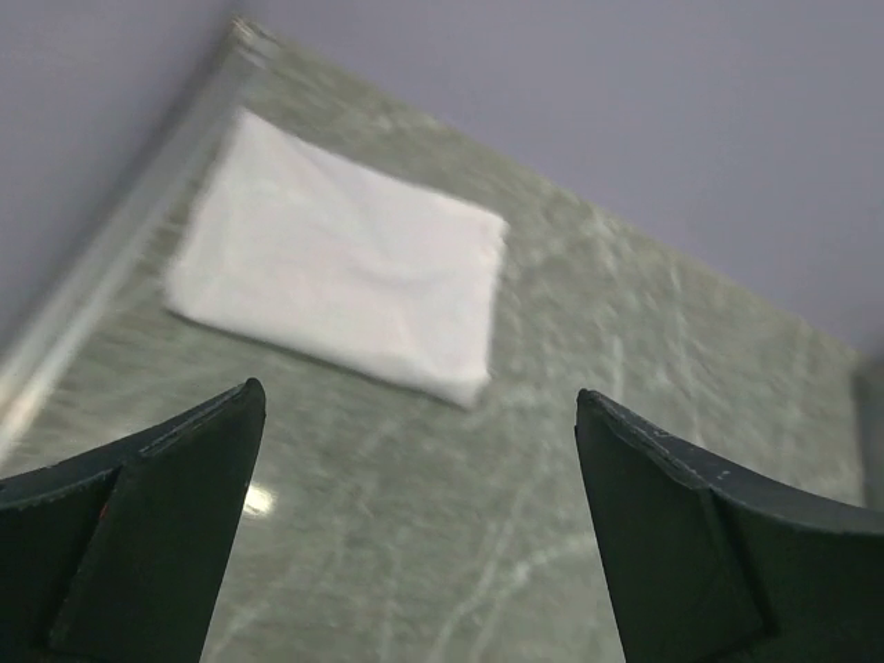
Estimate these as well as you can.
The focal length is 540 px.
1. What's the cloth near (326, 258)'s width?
0.293 m
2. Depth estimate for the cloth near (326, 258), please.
0.499 m
